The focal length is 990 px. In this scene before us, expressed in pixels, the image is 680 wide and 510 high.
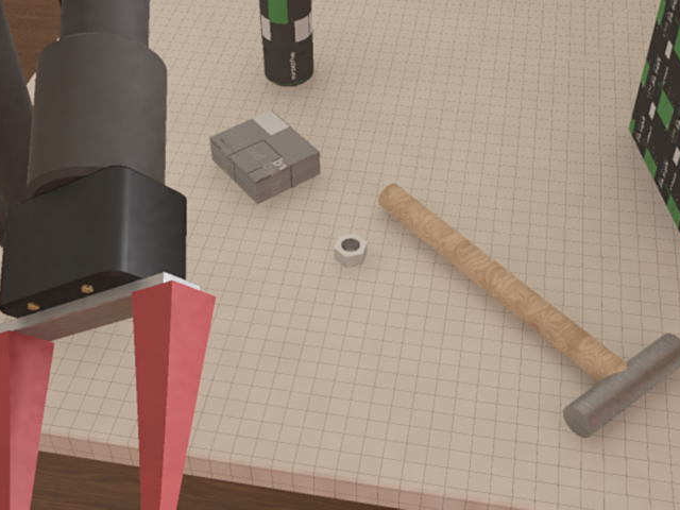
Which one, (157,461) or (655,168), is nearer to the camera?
(157,461)

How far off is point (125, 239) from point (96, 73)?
0.281ft

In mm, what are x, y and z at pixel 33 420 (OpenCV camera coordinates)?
(-137, 74, 437)

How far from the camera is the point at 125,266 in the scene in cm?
40.0

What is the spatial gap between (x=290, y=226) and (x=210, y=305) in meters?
0.483

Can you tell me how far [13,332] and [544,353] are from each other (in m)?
0.463

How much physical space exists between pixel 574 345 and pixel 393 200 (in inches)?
8.34

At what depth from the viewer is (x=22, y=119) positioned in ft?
2.133

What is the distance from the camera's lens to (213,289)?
0.833 metres

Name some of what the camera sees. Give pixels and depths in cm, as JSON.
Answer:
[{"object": "box", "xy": [265, 156], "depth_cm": 91.1}, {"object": "hammer", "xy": [547, 322], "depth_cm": 77.5}, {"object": "nut", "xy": [350, 244], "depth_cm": 86.2}]

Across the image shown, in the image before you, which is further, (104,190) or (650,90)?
(650,90)

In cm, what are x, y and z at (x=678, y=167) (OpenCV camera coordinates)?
(29.4, -7.6, 86.8)

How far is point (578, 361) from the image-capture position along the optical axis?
2.489 feet

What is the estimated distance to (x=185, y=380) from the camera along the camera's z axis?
15.26 inches

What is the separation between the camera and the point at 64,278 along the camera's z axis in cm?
40.9

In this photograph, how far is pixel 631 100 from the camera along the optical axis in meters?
1.014

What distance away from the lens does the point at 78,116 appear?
16.97 inches

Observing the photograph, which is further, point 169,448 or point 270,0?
point 270,0
